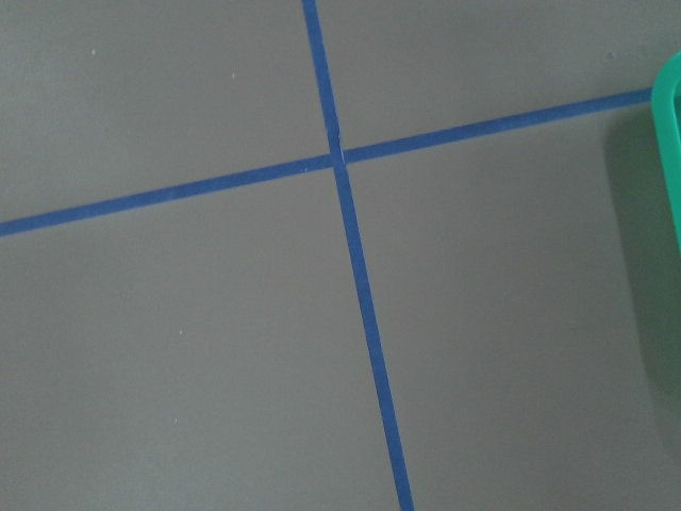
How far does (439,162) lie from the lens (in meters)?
0.36

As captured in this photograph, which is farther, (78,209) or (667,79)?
(78,209)

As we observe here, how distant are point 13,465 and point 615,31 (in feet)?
1.80

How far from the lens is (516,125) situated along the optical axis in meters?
0.36

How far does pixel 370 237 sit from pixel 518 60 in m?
0.17

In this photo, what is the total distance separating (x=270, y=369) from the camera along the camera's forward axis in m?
0.36

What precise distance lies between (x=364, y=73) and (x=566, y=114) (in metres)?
0.15

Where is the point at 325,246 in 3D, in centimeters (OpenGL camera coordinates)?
(-1.1, 0.8, -36.2)

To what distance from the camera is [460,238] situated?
360mm

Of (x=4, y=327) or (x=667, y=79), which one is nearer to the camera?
(x=667, y=79)

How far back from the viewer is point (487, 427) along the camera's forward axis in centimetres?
36.1

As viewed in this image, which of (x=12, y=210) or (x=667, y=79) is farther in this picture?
(x=12, y=210)

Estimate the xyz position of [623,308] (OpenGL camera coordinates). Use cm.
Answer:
(20.5, -3.7, -35.7)

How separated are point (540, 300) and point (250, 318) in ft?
0.69

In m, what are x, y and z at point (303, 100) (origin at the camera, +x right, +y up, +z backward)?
(-0.027, 0.115, -0.362)

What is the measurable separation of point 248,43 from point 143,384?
264mm

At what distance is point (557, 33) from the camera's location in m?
0.36

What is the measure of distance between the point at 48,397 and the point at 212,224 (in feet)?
0.59

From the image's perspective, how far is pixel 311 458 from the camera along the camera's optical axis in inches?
14.33

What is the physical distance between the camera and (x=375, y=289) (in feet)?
1.19

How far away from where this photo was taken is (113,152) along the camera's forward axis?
365 millimetres
